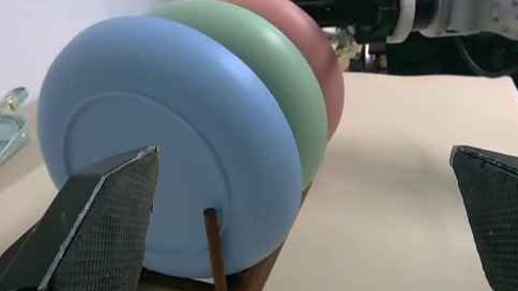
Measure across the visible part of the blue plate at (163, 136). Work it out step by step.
Physical size ~ 17.5 cm
Endpoints: (67, 47), (279, 243)
Size in the image = sqrt((279 - 67)**2 + (243 - 47)**2) = 289 px
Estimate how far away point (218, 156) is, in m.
0.233
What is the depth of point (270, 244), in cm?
27.0
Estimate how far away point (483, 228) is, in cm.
8.8
